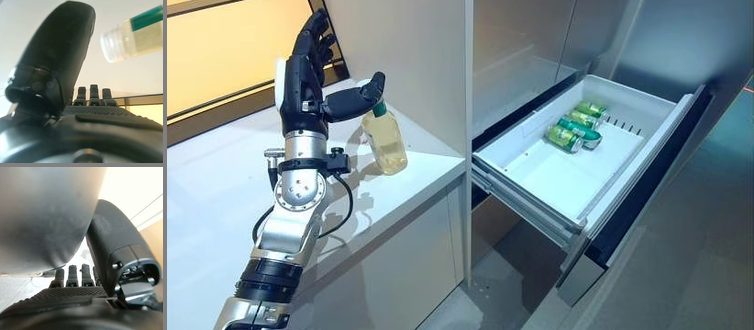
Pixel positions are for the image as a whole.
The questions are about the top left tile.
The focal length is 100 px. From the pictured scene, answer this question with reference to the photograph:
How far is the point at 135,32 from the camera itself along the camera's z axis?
0.11 metres

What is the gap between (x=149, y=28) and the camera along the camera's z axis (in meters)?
0.11

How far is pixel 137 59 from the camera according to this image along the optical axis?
0.34 meters

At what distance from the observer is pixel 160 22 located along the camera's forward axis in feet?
0.33

